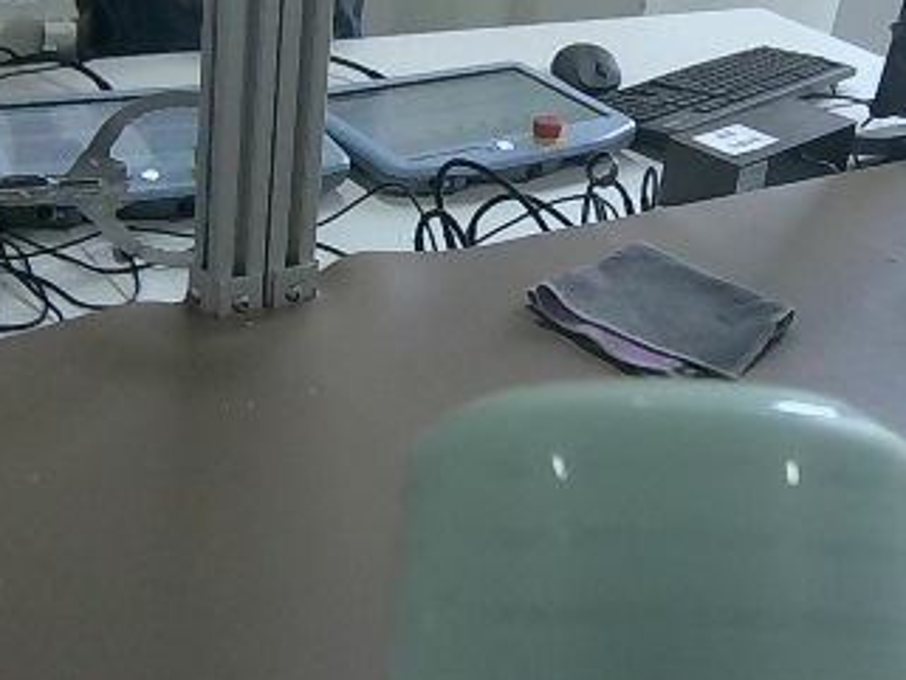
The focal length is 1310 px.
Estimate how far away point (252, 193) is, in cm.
70.7
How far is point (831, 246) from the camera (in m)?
0.954
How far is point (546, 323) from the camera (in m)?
0.780
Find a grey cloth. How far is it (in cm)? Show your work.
Position in the image: (644, 308)
Edge pixels: (563, 273), (754, 358)
Apparent size = sqrt((754 - 563)^2 + (358 - 273)^2) = 209 px
True size: about 12.9 cm
Depth = focal length * true size / apparent size = 1310 * 12.9 / 209 = 80.9 cm
